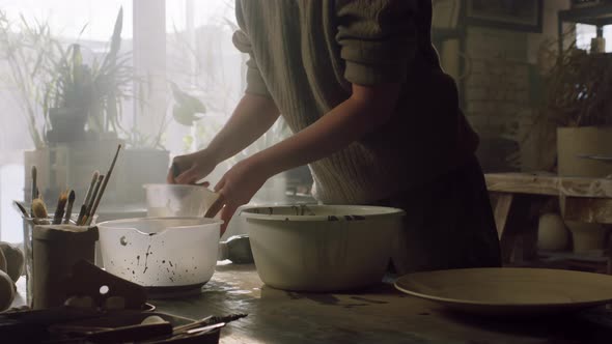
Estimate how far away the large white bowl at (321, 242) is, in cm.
111.1
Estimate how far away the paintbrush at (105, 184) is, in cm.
108.1
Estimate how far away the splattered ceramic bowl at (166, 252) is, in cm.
108.6
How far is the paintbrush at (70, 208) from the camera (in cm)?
106.2
